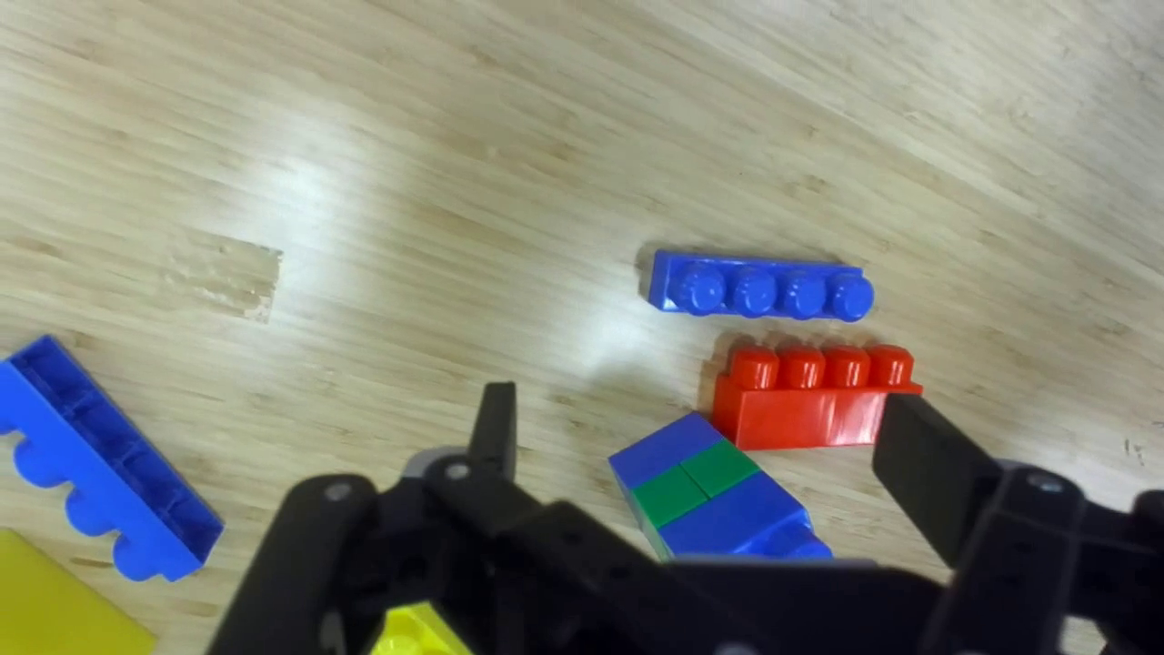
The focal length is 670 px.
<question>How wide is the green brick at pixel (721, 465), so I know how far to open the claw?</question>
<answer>The green brick at pixel (721, 465) is roughly 3.2 centimetres across.</answer>
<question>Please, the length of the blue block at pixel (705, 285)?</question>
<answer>The true length of the blue block at pixel (705, 285), not its pixel size, is 12.8 centimetres.</answer>
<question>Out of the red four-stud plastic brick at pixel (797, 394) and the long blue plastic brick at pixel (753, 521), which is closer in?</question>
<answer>When the red four-stud plastic brick at pixel (797, 394) and the long blue plastic brick at pixel (753, 521) are compared by distance to the camera, the closer is the long blue plastic brick.</answer>
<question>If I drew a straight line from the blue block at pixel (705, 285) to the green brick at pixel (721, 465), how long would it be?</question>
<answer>The direct distance between the blue block at pixel (705, 285) and the green brick at pixel (721, 465) works out to 9.8 centimetres.</answer>
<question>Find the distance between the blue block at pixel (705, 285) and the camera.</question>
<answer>The image puts the blue block at pixel (705, 285) at a depth of 35.1 centimetres.</answer>
